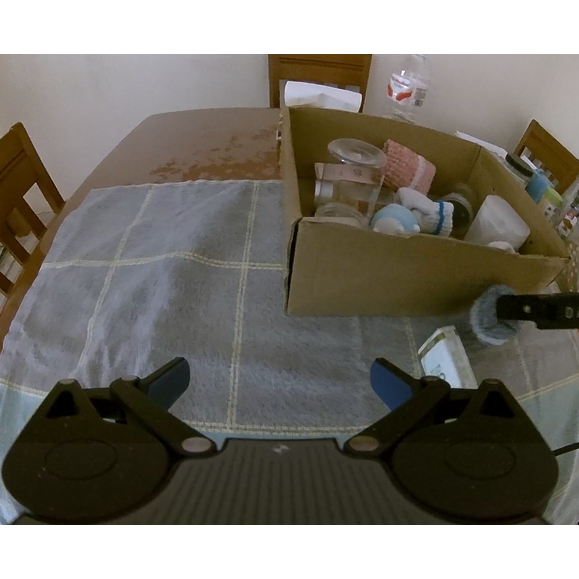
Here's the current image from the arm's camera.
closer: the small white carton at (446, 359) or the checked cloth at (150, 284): the small white carton
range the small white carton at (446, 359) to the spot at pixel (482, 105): 1366 mm
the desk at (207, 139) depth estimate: 444 mm
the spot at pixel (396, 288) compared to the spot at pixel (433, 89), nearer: the spot at pixel (396, 288)
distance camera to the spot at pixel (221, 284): 256 mm
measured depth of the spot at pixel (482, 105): 872 mm
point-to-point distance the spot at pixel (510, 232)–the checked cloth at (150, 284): 368 mm
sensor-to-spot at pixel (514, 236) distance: 230 mm
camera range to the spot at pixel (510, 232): 232 mm
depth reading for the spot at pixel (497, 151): 870 mm
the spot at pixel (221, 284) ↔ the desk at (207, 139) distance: 334 mm
